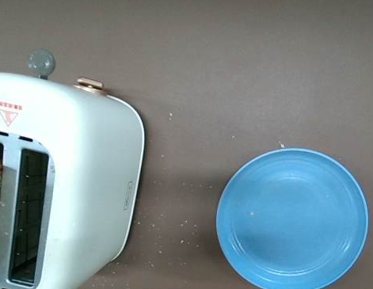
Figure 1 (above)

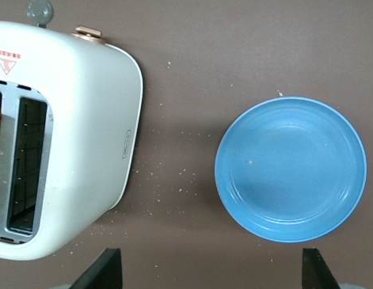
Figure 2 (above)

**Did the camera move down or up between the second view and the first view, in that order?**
up

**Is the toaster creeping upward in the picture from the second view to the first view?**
no

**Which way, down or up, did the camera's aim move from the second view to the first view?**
up

